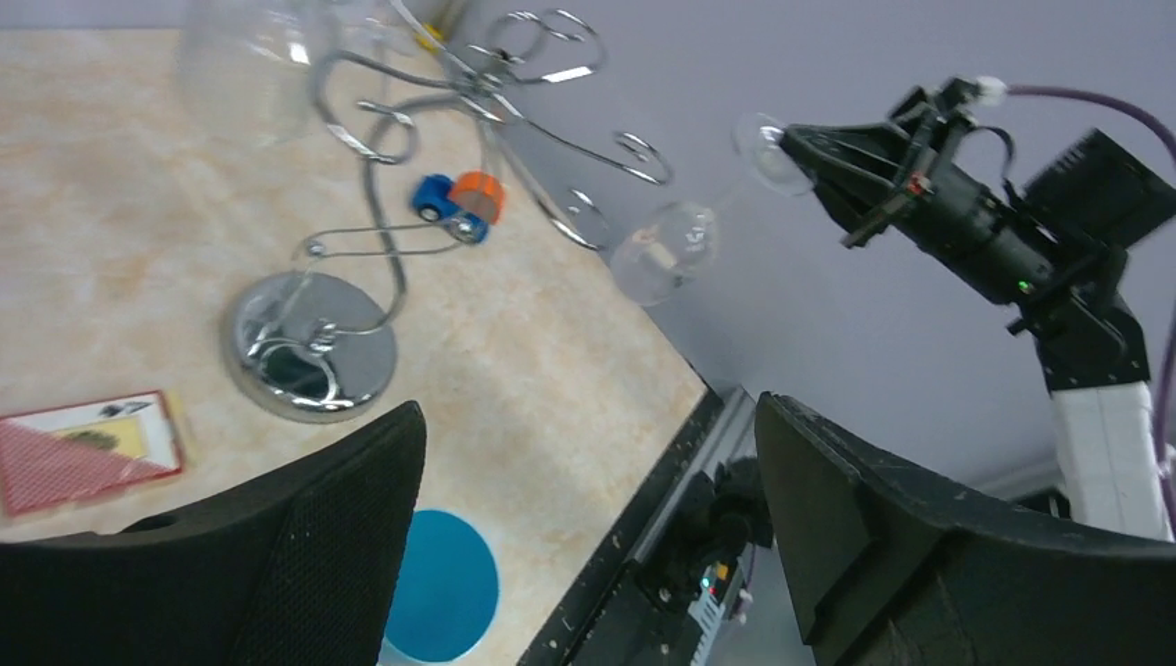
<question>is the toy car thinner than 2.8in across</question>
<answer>no</answer>
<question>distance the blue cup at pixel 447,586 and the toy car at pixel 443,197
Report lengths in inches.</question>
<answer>18.5in</answer>
